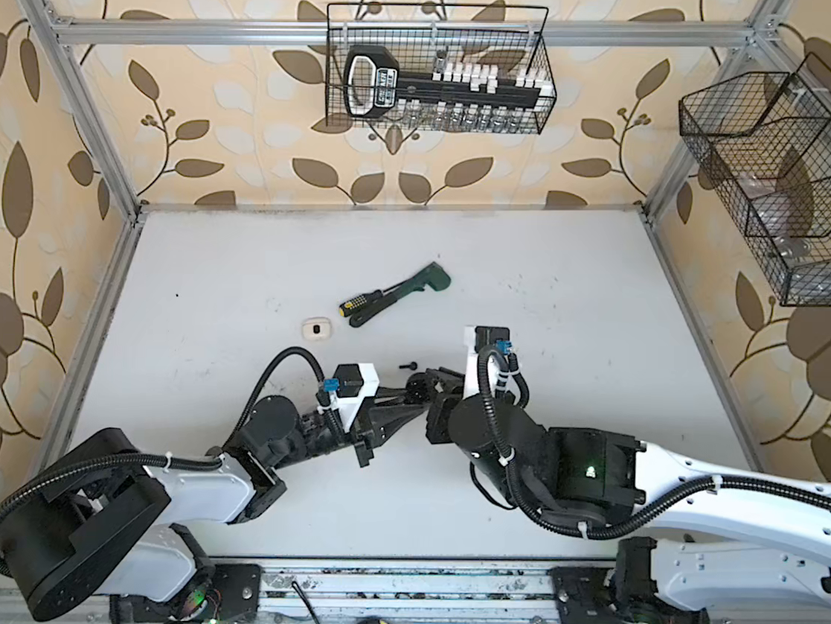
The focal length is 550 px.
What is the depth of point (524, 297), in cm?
107.9
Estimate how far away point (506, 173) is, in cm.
118.3
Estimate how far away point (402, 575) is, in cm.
77.2
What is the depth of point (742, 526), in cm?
44.5
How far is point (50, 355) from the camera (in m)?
0.977
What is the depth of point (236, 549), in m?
0.804
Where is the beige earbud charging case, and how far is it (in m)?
(312, 329), 1.003 m
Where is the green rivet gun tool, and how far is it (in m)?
(360, 308), 1.038 m
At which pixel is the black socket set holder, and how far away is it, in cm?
(375, 84), 84.9 cm
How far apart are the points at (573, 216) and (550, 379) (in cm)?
42.5
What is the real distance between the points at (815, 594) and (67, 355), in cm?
109.4
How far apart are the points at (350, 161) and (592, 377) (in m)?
0.630
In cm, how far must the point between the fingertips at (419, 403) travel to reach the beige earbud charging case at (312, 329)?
32.8
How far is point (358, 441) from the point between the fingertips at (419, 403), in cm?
10.2
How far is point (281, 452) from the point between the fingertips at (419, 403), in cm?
19.2
